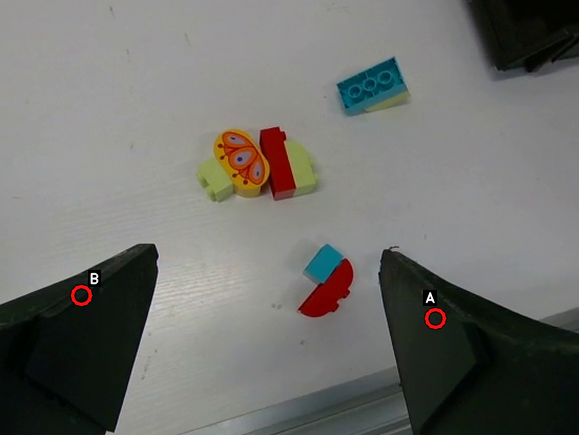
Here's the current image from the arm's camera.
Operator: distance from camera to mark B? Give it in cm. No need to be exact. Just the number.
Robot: 9
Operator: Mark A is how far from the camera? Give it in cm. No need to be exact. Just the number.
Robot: 10
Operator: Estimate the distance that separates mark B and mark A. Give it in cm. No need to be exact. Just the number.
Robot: 8
